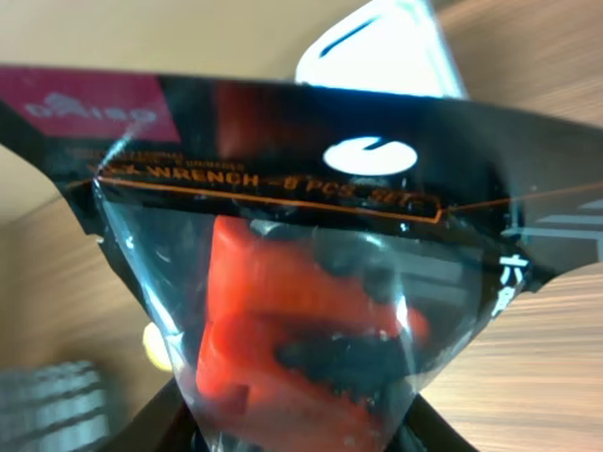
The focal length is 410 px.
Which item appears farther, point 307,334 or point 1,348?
point 1,348

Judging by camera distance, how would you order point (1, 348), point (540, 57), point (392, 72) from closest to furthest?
point (392, 72) → point (540, 57) → point (1, 348)

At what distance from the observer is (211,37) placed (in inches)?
14.24

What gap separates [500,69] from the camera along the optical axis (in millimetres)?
322

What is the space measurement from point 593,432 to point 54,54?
1.677ft

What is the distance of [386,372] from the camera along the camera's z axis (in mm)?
63

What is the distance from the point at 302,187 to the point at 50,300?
0.72 m

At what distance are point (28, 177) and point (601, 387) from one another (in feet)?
2.32

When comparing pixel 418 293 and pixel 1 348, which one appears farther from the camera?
pixel 1 348

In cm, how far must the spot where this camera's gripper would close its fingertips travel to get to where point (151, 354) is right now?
30.9

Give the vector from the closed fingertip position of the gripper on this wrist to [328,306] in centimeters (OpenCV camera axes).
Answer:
(0.7, -2.2, -3.2)

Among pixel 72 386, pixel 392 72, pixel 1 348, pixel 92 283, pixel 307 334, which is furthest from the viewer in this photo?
pixel 1 348

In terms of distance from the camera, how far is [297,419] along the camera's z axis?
0.06 meters

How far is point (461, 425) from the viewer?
315 mm

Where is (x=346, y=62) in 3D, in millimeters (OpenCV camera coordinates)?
(33, -120, 298)

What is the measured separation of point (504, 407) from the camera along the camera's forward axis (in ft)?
0.99

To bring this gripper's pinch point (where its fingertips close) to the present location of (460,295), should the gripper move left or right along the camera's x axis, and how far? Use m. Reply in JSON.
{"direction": "right", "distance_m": 0.029}

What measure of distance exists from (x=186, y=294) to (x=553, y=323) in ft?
1.00

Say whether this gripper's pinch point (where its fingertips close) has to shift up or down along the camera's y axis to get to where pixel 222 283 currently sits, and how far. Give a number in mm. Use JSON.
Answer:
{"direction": "up", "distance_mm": 26}

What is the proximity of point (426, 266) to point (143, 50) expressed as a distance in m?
0.38

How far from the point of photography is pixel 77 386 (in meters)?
0.51

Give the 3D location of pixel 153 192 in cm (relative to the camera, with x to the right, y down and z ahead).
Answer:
(-2.3, -0.5, 6.4)

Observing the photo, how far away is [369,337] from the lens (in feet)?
0.21

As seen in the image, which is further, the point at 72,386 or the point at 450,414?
the point at 72,386

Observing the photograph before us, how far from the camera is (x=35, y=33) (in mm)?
326

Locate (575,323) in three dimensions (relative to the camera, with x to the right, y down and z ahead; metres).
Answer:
(0.188, 0.067, 0.283)

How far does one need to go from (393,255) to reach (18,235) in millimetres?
847
